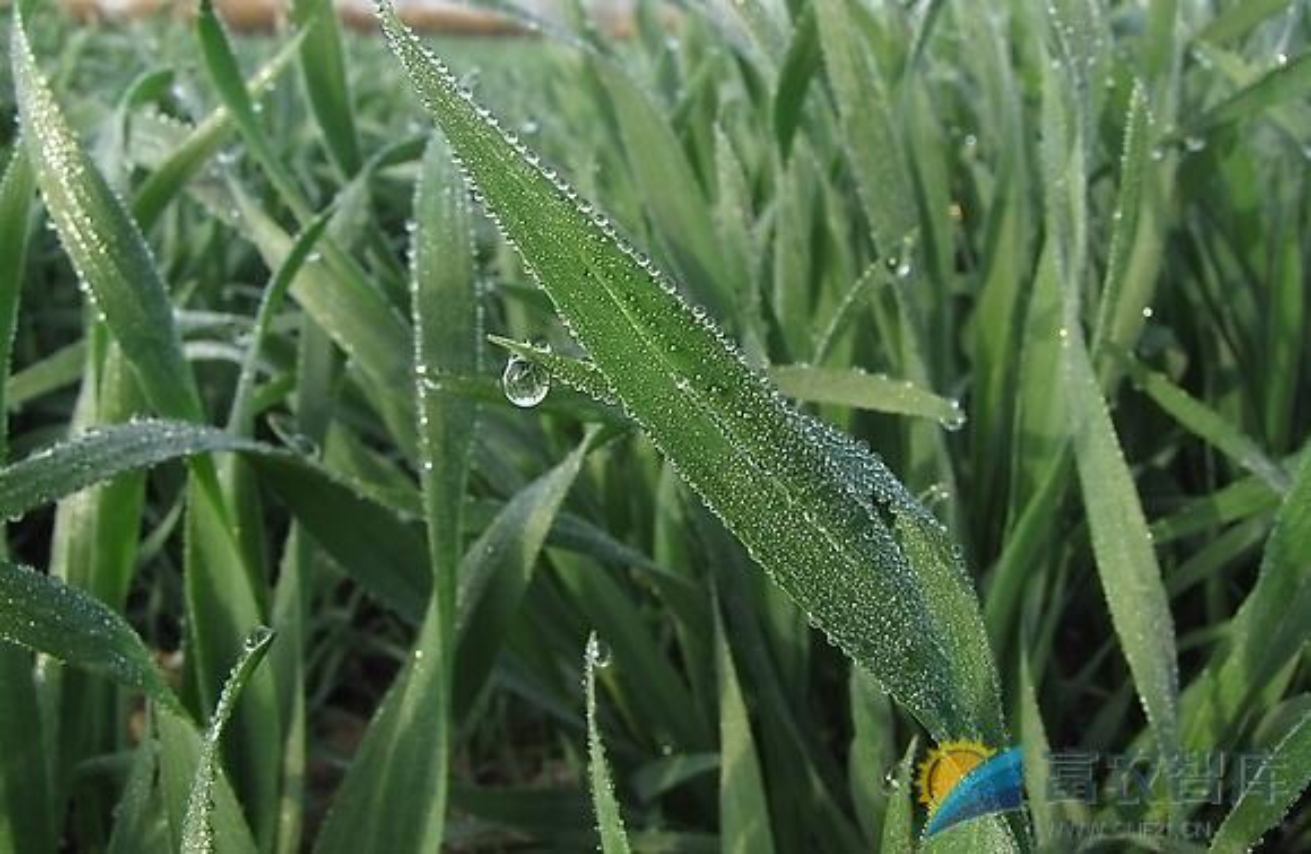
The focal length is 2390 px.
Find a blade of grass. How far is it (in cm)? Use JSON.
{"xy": [1122, 543], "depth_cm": 29.2}
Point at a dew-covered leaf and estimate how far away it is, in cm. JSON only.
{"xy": [866, 391], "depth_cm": 29.7}
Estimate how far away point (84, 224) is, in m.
0.294
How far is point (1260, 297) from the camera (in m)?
0.373
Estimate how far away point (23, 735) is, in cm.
28.4
